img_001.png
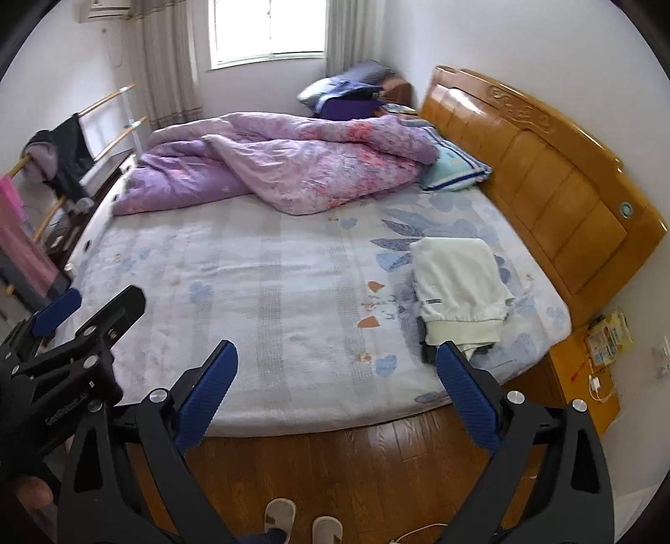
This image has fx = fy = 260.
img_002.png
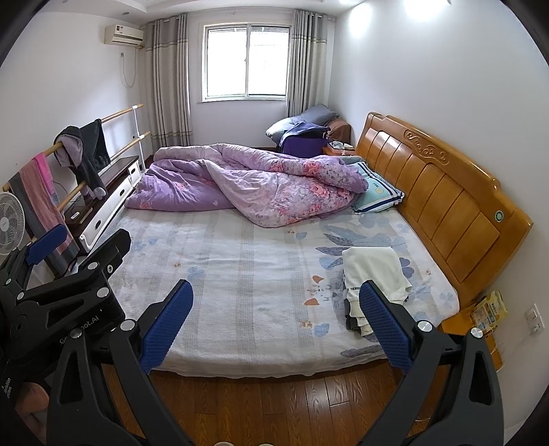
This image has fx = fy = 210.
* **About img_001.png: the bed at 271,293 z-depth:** 72 cm.
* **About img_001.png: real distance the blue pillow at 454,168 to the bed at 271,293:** 102 cm.
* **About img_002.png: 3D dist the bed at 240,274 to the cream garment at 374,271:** 57 cm.
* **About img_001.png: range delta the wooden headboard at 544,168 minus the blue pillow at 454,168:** -36 cm.
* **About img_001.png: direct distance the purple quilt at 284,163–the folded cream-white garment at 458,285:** 79 cm.
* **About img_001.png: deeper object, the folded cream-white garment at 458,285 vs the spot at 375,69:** The spot at 375,69.
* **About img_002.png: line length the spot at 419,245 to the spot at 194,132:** 342 cm.
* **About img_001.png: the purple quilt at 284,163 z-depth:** 97 cm.
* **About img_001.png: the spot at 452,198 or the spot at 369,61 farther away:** The spot at 369,61.
